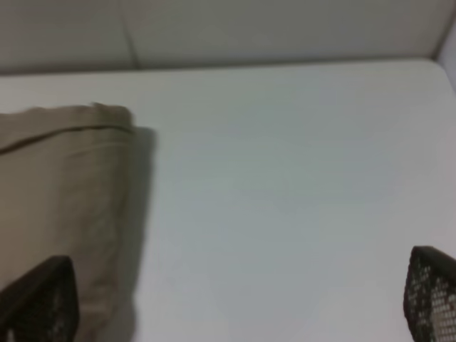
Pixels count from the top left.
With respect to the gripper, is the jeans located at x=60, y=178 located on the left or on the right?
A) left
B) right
A
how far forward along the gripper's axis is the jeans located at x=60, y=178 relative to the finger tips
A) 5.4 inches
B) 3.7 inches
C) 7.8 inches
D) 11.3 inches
D
